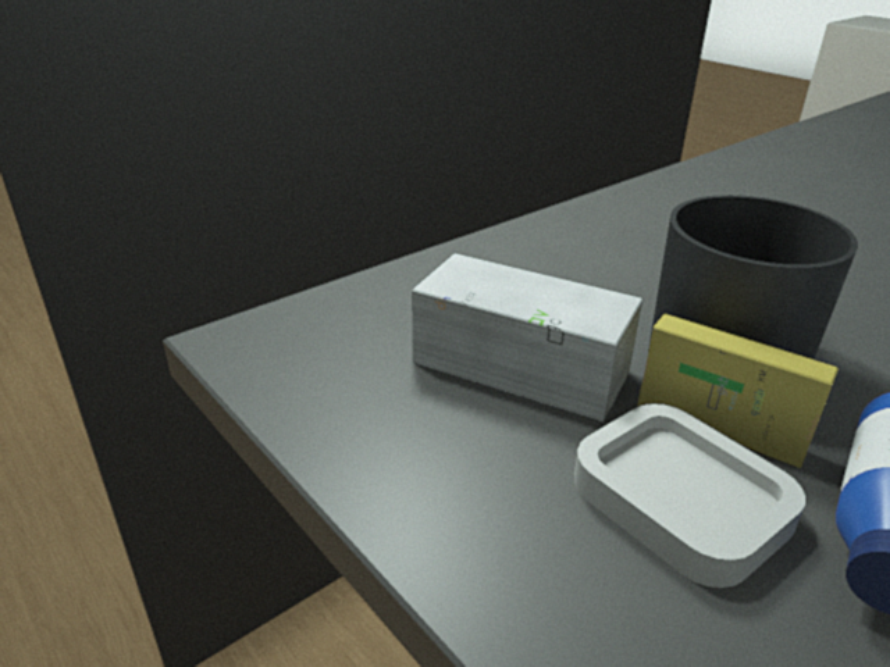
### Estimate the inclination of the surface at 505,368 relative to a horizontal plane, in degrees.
90 deg

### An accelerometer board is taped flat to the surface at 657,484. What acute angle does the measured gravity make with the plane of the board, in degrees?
90 deg

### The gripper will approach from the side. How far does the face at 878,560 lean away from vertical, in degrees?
0 deg

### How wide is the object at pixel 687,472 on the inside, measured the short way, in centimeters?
5.2 cm

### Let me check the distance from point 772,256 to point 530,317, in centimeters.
16.4 cm

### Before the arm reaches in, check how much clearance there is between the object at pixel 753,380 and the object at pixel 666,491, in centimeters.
1.1 cm

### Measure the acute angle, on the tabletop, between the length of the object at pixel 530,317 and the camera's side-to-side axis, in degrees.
27 deg

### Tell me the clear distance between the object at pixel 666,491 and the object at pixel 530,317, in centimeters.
1.5 cm

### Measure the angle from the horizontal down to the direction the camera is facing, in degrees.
32 deg

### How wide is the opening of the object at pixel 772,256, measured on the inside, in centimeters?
8.7 cm

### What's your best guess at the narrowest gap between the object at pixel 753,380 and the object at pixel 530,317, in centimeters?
1.2 cm

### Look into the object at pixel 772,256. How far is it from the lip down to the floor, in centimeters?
8.4 cm

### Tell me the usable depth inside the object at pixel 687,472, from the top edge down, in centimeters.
0.8 cm

